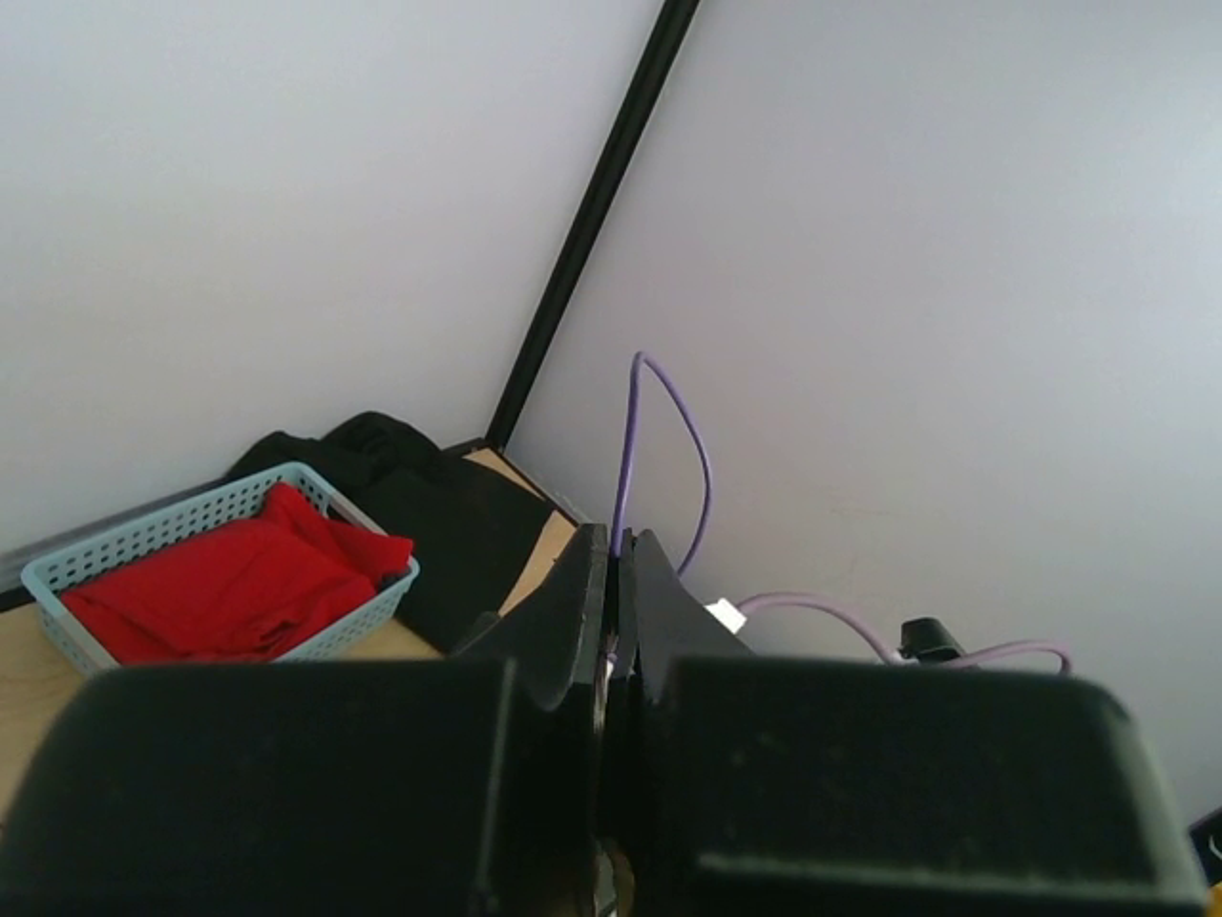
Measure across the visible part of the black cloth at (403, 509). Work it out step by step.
Actual span ~ 30.6 cm
Opposite edges: (310, 439), (510, 589)
Span in the image = sqrt((510 - 310)**2 + (589 - 439)**2) = 250 px
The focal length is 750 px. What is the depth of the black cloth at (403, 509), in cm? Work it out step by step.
Depth = focal length * actual span / span in the image = 750 * 30.6 / 250 = 91.8 cm
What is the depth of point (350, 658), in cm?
79.0
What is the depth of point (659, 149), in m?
0.963
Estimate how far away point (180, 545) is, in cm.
75.0
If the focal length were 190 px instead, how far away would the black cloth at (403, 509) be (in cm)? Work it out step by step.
Depth = focal length * actual span / span in the image = 190 * 30.6 / 250 = 23.3 cm
